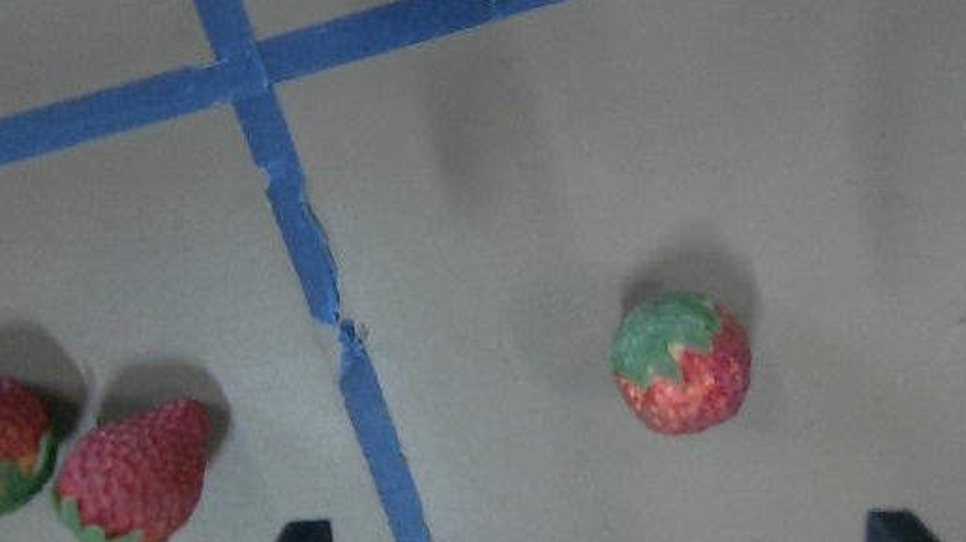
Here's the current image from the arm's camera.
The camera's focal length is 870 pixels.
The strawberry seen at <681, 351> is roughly 1.2 inches across.
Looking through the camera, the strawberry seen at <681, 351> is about 7.5 inches away.
